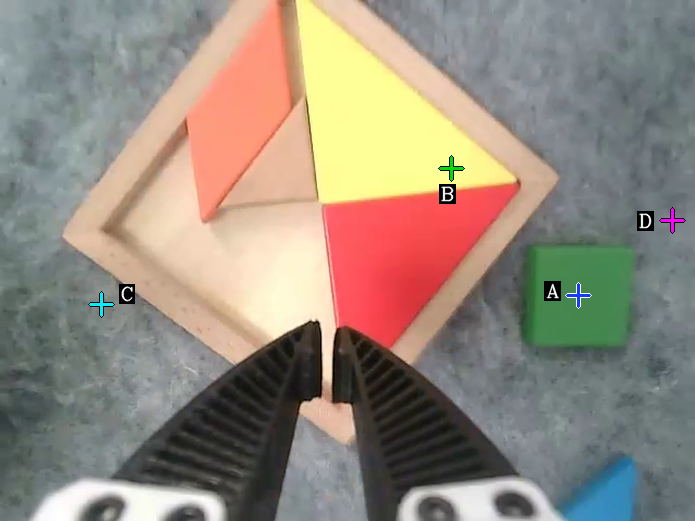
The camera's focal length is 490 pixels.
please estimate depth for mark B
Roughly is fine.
Approx. 17 centimetres.
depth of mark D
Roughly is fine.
Approx. 18 centimetres.
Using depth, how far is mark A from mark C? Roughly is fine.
Approx. 17 centimetres.
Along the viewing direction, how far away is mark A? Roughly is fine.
Approx. 18 centimetres.
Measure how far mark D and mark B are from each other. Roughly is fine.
Approx. 9 centimetres.
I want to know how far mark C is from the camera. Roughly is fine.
Approx. 17 centimetres.
